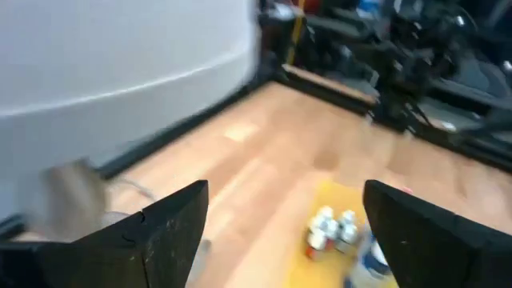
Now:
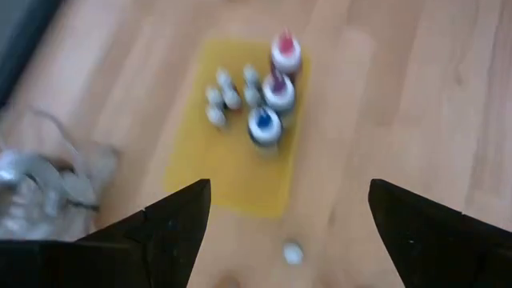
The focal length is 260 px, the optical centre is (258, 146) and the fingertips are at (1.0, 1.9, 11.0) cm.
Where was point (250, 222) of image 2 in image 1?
out of view
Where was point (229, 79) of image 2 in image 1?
[332, 217]
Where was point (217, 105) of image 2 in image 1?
[324, 233]
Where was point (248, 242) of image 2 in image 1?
out of view
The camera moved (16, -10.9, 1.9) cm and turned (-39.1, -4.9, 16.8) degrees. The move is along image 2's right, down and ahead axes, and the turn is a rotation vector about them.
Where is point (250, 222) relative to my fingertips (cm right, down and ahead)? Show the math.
Same point in image 1: out of view, so can't triangulate
Depth ≈ 30.9 cm
Right of the camera = (x − centre x) × depth / focal length = (250 − 258) × 30.9 / 260 = -1.0 cm
Down from the camera = (y − centre y) × depth / focal length = (222 − 146) × 30.9 / 260 = 9.0 cm
From the fingertips = (right, down, depth) − fingertips = (-1.0, 9.0, 30.9) − (1.0, 1.9, 11.0) = (-2.0, 7.1, 19.9) cm
Would closing now pinch that exact spot? no
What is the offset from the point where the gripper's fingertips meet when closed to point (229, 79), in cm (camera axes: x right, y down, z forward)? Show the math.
Same point in image 1: (332, 217)
Lens distortion: small
Without the rotation = (332, 217) rotated by (39.1, 4.9, -16.8) degrees = (356, 0)
Shift in x = 356 − 229 = 127 px
Pixels from centre = 356 − 258 = 98 px
Depth = (focal length × move right − pixels from centre × move ahead) / shift = (260 × 16 − 98 × 1.9) / 127 = (4160 − 186.2) / 127 = 3973.8 / 127 = 31.3 cm
Right of the camera = (x − centre x) × depth / focal length = (229 − 258) × 31.3 / 260 = -3.5 cm
Down from the camera = (y − centre y) × depth / focal length = (79 − 146) × 31.3 / 260 = -8.1 cm
From the fingertips = (right, down, depth) − fingertips = (-3.5, -8.1, 31.3) − (1.0, 1.9, 11.0) = (-4.5, -10.0, 20.3) cm
Would closing now pinch that exact spot? no
